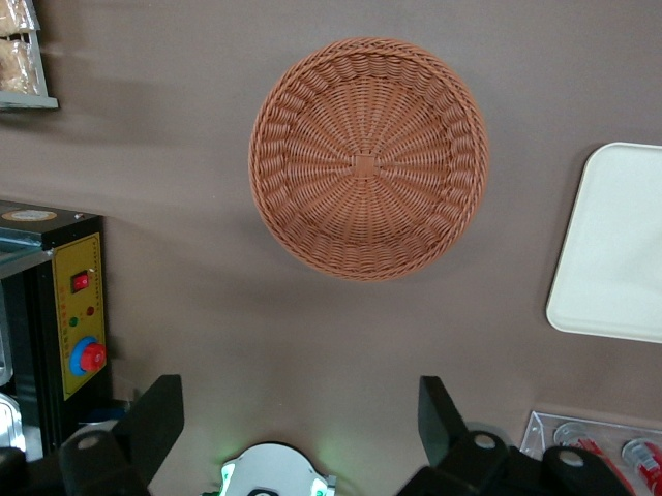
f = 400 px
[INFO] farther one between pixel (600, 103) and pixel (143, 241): Pixel (143, 241).
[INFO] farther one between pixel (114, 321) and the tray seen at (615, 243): Pixel (114, 321).
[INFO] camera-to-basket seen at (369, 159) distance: 20.8 inches.
